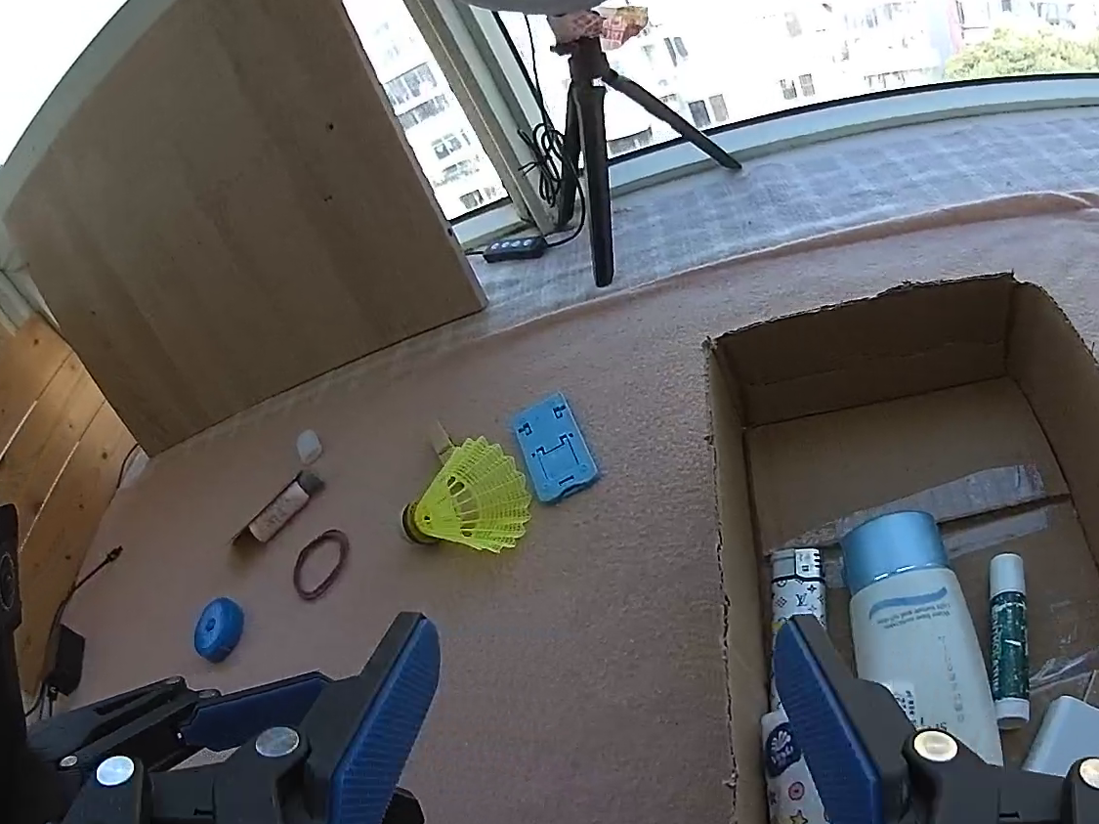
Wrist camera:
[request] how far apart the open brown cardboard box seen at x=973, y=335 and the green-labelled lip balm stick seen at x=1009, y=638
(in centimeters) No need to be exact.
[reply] Roughly 15 cm.
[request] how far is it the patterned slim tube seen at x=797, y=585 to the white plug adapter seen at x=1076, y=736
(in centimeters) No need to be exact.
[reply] Roughly 13 cm.
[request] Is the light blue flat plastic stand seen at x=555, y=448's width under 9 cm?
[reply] Yes.
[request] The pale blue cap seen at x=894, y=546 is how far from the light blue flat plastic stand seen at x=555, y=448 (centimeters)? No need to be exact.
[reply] Roughly 20 cm.
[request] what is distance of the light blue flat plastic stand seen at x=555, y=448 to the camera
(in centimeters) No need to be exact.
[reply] Roughly 35 cm.
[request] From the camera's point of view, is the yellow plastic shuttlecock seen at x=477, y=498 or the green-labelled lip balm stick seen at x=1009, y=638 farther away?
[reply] The yellow plastic shuttlecock.
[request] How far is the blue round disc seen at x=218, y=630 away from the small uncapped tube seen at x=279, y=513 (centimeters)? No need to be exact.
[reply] Roughly 10 cm.
